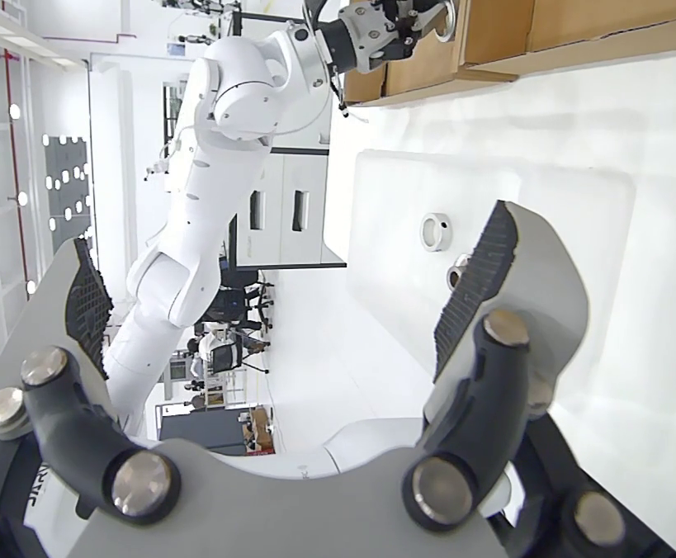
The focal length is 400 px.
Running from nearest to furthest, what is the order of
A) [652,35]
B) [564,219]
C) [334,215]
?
[652,35]
[564,219]
[334,215]

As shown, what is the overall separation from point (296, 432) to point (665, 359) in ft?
13.857

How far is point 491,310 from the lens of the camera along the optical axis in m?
0.085

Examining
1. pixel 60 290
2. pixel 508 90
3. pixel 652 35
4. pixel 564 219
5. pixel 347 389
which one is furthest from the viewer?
pixel 347 389

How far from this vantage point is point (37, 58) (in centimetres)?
464.3

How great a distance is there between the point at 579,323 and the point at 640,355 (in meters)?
0.281

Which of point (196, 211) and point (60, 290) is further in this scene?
point (196, 211)

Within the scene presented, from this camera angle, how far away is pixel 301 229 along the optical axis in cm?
119.7

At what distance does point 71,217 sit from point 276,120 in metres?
6.537

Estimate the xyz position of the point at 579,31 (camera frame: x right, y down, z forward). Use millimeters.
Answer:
(198, -201, 307)

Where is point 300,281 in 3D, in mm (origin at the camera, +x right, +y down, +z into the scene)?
(-419, 32, 3857)

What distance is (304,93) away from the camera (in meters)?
0.403

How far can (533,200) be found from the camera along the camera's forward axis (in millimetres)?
376

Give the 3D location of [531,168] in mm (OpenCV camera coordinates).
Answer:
(179, -102, 373)

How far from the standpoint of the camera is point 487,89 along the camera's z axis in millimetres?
415

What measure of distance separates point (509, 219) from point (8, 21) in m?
5.934

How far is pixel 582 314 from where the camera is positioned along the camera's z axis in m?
0.084

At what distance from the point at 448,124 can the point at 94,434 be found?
502 millimetres

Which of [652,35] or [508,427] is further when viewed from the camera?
[652,35]

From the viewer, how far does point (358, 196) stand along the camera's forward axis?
77.6cm

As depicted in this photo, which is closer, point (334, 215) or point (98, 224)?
point (334, 215)

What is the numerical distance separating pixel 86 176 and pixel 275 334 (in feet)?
12.341

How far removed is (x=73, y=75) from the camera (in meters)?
4.937
